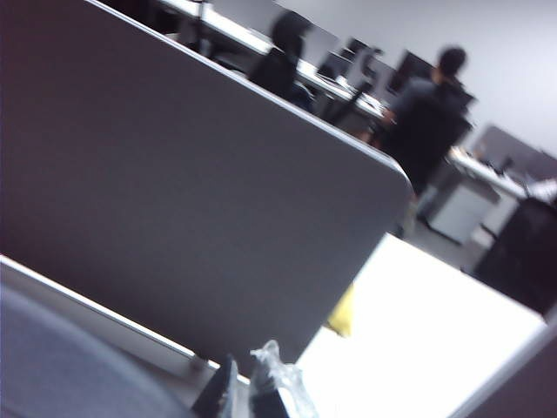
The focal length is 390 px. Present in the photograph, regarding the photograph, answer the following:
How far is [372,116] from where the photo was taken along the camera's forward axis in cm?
338.7

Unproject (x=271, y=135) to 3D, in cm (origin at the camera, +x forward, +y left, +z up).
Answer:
(35.8, 1.0, 6.6)

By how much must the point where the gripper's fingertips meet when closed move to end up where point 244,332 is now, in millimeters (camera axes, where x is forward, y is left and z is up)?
(370, 36, -109)

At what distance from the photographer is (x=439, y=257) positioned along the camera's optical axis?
3.591 meters

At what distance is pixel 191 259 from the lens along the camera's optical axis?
1.416 feet

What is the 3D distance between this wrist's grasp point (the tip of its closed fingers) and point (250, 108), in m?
0.284

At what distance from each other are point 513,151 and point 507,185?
16.05 inches

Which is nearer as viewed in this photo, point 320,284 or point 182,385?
point 320,284

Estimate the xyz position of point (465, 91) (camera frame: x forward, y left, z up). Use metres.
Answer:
(2.839, -1.296, 0.827)

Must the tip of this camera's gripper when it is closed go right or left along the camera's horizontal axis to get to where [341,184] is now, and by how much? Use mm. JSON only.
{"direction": "right", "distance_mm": 63}

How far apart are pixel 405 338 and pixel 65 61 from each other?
72.8 cm

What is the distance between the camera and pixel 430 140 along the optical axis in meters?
2.937

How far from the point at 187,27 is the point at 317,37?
1244mm

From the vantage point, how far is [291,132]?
0.354 meters

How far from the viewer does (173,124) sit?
0.368 meters

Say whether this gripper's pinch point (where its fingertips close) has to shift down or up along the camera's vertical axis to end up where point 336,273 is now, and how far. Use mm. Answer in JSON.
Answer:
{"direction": "down", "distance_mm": 32}

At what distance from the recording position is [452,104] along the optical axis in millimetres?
2805

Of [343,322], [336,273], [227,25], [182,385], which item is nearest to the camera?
[336,273]

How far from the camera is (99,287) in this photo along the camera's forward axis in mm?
469

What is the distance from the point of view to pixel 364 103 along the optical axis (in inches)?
137.18

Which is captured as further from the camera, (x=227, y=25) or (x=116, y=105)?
(x=227, y=25)

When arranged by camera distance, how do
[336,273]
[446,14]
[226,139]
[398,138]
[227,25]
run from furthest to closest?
[446,14] → [227,25] → [398,138] → [336,273] → [226,139]

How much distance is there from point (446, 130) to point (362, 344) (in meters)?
2.544

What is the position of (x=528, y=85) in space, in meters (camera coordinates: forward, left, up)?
(3.665, -2.262, 1.126)

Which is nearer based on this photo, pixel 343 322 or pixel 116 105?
pixel 116 105

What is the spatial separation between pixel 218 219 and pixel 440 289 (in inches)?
32.79

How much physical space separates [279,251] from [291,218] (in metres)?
0.041
